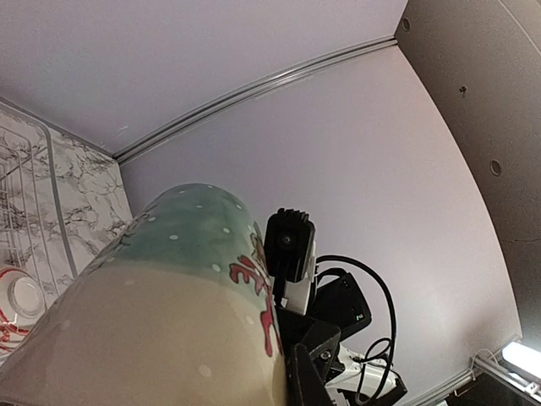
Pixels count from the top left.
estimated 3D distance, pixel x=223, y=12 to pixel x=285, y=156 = 15.8 in.
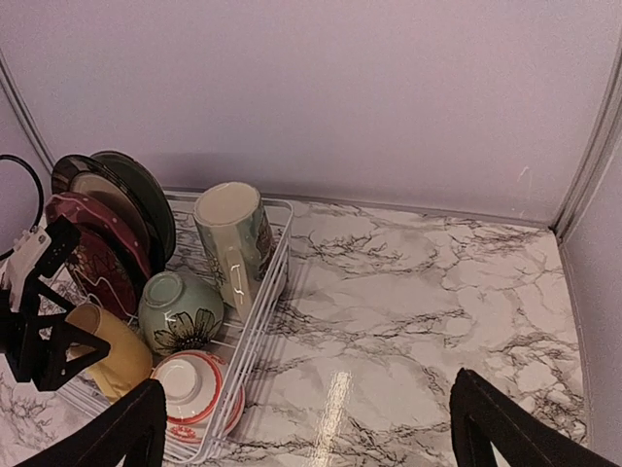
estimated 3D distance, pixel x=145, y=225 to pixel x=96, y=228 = 2.7 in.
